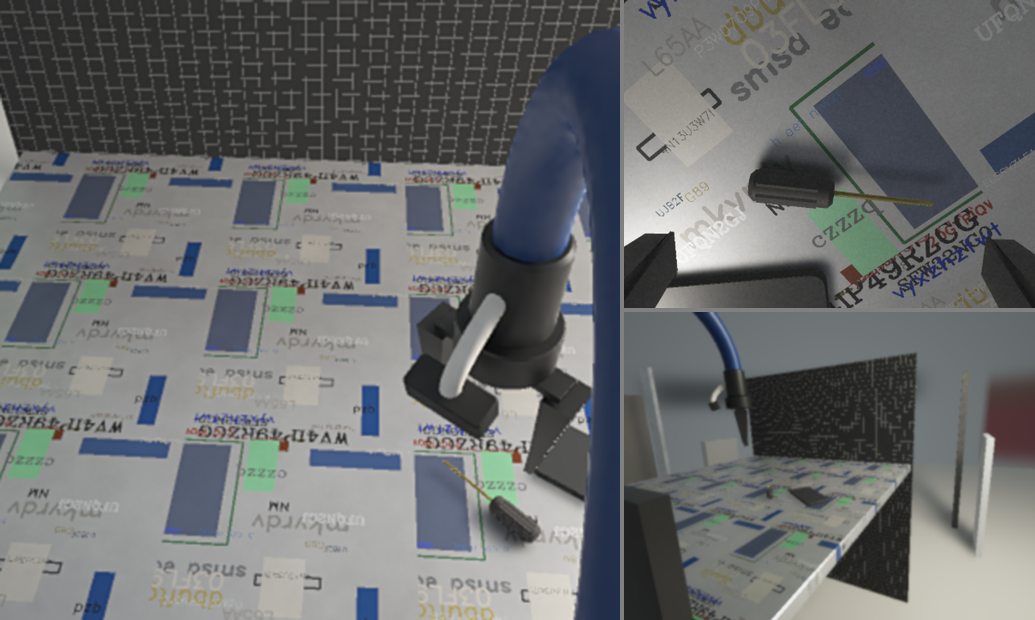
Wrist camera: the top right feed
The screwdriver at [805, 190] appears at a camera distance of 11.0 inches.
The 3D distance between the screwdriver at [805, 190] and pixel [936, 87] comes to 4.0 inches.
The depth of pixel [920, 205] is 12.0 inches.
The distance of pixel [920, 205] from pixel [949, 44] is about 4.2 inches.
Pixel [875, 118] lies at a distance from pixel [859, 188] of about 1.9 inches.
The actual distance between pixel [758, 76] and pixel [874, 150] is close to 3.3 inches.
